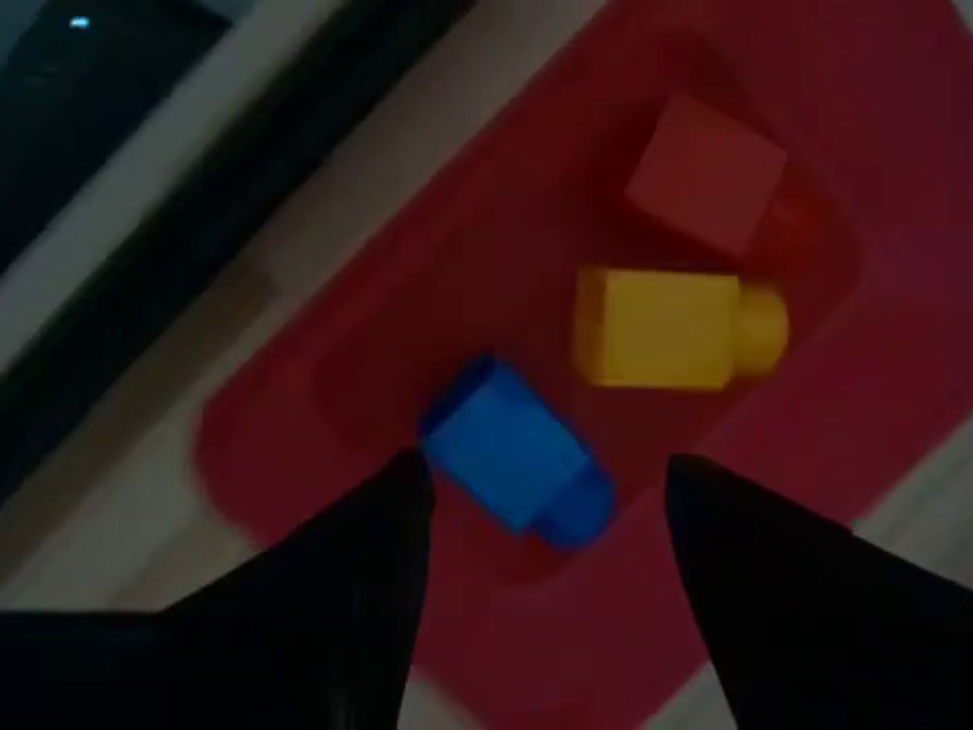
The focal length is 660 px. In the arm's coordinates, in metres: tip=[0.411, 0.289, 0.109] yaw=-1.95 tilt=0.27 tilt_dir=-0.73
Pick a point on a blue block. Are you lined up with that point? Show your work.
Blue block: pixel (501, 445)
Where the gripper would land: (515, 421)
Error right in the image ≈ -0.003 m
Error up in the image ≈ -0.006 m
Image right, in the arm's axes = (cos(yaw), sin(yaw)) = (cos(-1.95), sin(-1.95)) = (-0.370, -0.929)
Image up, in the arm's axes = (-sin(yaw), cos(yaw)) = (0.929, -0.370)
Move = error right * image right + error up * image up = -0.003 * (-0.370, -0.929) + (-0.006) * (0.929, -0.370) = (-0.004, 0.005) m
Target = tip + move = (0.411, 0.289) + (-0.004, 0.005) = (0.407, 0.294) m
Distance to move = sqrt((-0.004)^2 + 0.005^2) = 0.006 m
Lined up (within 0.02 m)? 0.006 < 0.02, so yes
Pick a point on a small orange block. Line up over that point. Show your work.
Small orange block: pixel (704, 183)
Where the gripper would land: (515, 421)
Error right in the image ≈ 0.050 m
Error up in the image ≈ 0.062 m
Image right, in the arm's axes = (cos(yaw), sin(yaw)) = (cos(-1.95), sin(-1.95)) = (-0.370, -0.929)
Image up, in the arm's axes = (-sin(yaw), cos(yaw)) = (0.929, -0.370)
Move = error right * image right + error up * image up = 0.050 * (-0.370, -0.929) + 0.062 * (0.929, -0.370) = (0.039, -0.069) m
Target = tip + move = (0.411, 0.289) + (0.039, -0.069) = (0.450, 0.220) m
Distance to move = sqrt(0.039^2 + (-0.069)^2) = 0.079 m
Lined up before moving (within 0.02 m)? 0.079 >= 0.02, so no
